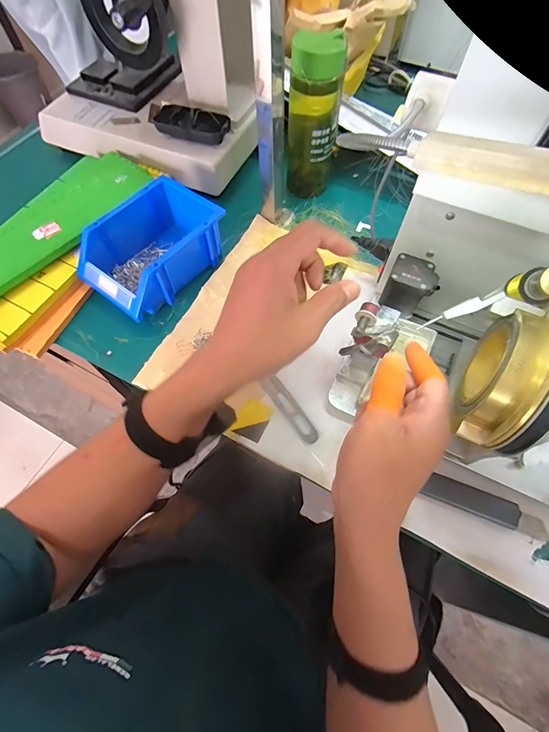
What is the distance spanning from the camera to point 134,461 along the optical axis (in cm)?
28.8

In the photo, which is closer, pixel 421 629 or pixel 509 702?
pixel 421 629

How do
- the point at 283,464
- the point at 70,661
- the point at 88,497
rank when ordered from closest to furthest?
the point at 70,661 → the point at 88,497 → the point at 283,464

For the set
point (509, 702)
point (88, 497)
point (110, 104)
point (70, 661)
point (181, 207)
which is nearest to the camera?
point (70, 661)

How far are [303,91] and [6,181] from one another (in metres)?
0.615

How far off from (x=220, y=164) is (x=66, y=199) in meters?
0.231

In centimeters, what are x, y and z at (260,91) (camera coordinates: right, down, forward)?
(-1.6, -31.4, 40.4)

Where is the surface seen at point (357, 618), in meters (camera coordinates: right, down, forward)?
(0.058, 0.178, 0.249)

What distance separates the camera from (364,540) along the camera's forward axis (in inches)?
9.34

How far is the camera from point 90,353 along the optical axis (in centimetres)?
46.0

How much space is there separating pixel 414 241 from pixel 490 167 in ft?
0.754

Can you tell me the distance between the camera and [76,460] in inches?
12.01

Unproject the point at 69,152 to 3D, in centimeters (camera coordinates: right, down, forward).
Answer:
(-39.3, -40.9, 67.5)

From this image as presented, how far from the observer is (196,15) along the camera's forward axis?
0.478m

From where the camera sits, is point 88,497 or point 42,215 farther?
point 42,215

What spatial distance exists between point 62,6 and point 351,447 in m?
1.185

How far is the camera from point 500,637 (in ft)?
2.870

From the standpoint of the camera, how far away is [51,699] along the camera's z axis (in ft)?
0.665

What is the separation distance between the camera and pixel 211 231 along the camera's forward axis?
0.471 metres

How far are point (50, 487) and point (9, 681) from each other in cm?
13.3

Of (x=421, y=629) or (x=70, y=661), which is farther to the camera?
(x=421, y=629)

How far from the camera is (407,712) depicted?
260 mm

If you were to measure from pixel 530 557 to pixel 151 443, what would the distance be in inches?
15.31
